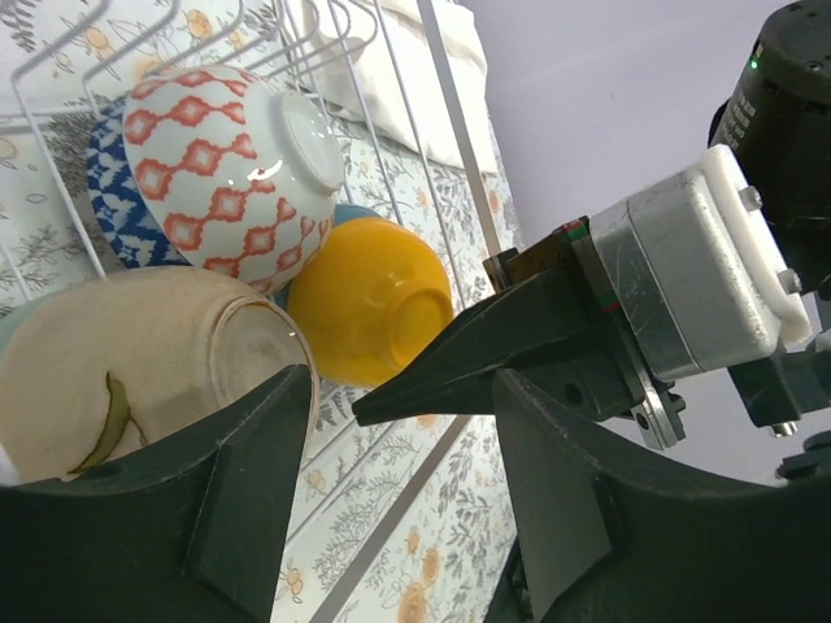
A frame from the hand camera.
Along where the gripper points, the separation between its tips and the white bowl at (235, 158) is 10 centimeters.
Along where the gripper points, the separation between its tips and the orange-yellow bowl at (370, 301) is 10 centimeters.
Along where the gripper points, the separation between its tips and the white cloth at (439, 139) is 40 centimeters.
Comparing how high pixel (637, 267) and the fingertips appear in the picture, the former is higher.
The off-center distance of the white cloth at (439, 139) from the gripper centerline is 3 centimeters to the right.
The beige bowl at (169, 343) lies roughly 7 centimeters from the fingertips.
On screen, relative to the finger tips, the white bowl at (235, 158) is higher.
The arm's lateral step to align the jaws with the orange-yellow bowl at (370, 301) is 2 centimeters to the left.
